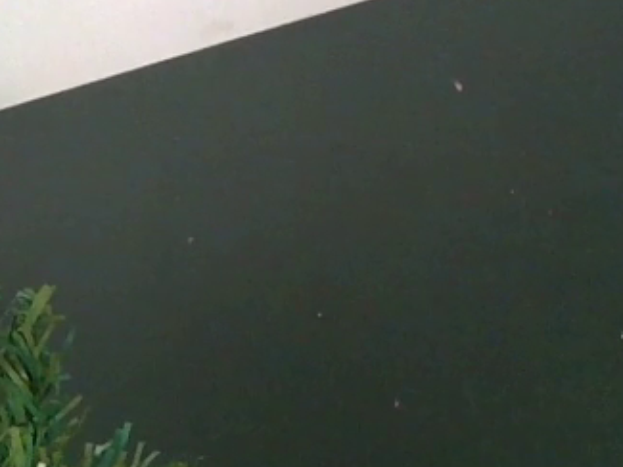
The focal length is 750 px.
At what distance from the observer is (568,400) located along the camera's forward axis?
1.271 ft

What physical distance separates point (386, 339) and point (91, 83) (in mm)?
430

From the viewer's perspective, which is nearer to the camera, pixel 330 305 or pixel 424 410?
pixel 424 410

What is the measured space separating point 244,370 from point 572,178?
233 millimetres

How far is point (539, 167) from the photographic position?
1.573ft

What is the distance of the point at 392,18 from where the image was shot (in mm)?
622

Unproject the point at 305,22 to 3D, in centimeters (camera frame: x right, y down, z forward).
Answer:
(-0.5, -18.8, 65.9)

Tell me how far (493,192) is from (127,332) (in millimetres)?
260

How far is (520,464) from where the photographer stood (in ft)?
1.24

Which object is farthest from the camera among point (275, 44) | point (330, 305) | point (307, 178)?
point (275, 44)

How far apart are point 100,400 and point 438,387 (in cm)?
21.7

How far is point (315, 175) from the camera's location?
0.54 metres

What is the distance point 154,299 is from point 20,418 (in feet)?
0.98

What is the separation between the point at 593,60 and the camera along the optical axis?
51.9cm

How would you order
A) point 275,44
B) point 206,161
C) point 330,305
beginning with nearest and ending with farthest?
1. point 330,305
2. point 206,161
3. point 275,44

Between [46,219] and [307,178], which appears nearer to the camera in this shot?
[307,178]

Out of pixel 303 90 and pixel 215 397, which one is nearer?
pixel 215 397

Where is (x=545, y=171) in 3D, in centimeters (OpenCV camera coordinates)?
(14.7, -4.0, 47.6)

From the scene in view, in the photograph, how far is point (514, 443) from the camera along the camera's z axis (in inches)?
15.13

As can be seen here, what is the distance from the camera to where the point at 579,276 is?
1.397 ft

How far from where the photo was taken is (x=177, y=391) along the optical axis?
46.9 cm

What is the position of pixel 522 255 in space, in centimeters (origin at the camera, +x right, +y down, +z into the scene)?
(12.4, 1.3, 44.6)

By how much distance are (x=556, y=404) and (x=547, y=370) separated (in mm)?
19
